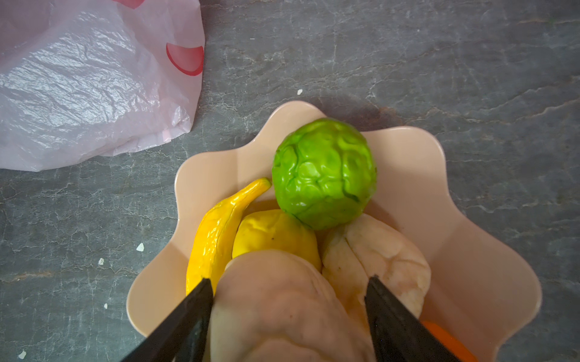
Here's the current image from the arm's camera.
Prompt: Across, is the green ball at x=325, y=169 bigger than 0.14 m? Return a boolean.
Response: False

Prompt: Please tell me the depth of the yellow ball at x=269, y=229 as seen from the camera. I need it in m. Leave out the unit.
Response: 0.145

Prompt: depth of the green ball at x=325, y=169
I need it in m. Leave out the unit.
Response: 0.110

